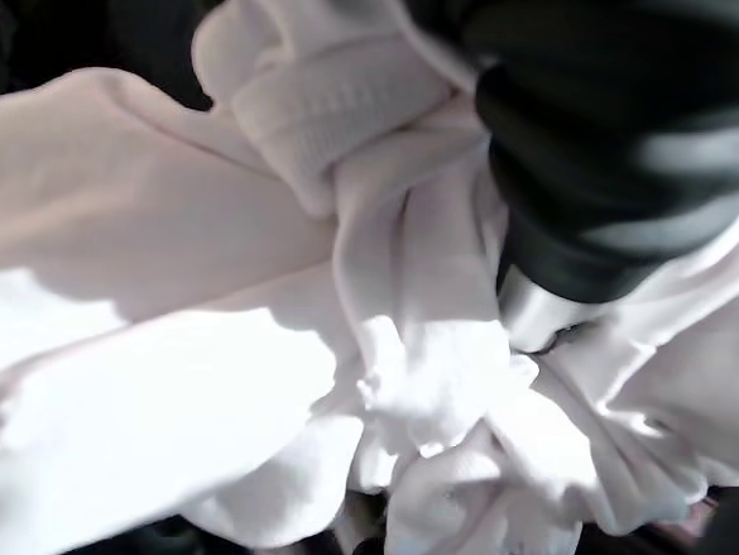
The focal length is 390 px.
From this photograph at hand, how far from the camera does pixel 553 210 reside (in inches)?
2.48

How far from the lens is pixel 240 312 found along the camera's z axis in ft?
0.24

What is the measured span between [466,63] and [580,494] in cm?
10.7

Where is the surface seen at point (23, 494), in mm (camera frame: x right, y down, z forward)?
(-62, 39, 71)

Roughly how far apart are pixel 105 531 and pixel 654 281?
0.11 metres

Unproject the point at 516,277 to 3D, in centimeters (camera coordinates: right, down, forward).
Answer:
(2.7, 0.0, 7.1)

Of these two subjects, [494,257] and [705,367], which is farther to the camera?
[705,367]

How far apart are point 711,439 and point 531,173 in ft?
0.32

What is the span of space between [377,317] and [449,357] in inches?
0.62

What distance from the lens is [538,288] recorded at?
2.74 inches

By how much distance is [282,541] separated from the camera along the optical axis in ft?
0.30

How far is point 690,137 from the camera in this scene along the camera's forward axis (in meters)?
0.05

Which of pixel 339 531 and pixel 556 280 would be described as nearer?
pixel 556 280

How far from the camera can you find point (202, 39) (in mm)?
68

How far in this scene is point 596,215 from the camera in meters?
0.06

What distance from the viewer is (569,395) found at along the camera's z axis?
104 mm

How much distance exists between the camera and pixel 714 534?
108 mm

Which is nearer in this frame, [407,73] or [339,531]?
[407,73]

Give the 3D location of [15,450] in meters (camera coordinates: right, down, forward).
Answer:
(-0.062, 0.030, 0.070)

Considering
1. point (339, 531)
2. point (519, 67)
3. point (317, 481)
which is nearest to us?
point (519, 67)

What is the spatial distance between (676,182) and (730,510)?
0.12 metres

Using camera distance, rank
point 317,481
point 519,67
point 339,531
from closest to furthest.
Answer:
point 519,67 < point 317,481 < point 339,531

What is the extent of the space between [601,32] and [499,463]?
0.10 metres
